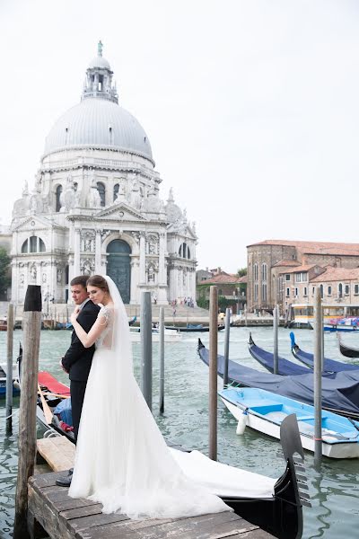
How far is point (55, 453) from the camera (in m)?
4.426
